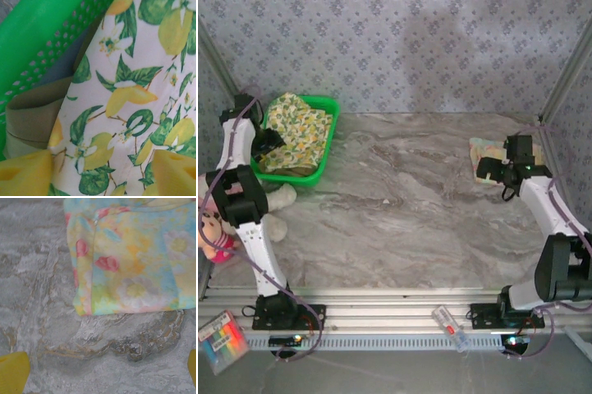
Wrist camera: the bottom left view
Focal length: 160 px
fingertip-to-folded pastel skirt seen at (148, 260) displacement: right: 5.5 cm / up: 2.4 cm / forward: 15.1 cm
